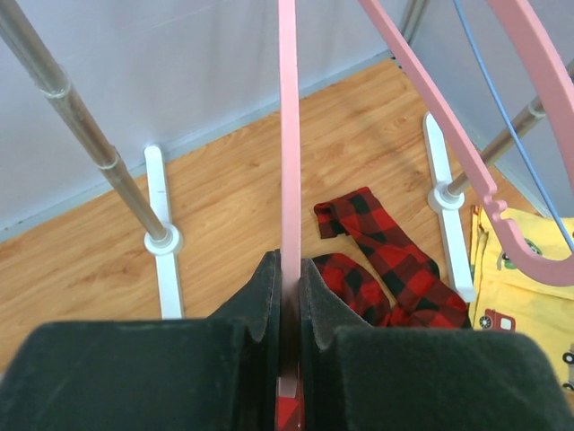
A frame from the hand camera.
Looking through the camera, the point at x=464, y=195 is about 65.0 cm away.
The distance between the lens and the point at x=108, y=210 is 61.4 cm.
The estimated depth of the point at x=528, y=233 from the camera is 60.5 cm.
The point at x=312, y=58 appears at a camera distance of 68.5 cm.
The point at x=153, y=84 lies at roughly 53.4 cm from the camera.
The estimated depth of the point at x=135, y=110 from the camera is 55.6 cm.
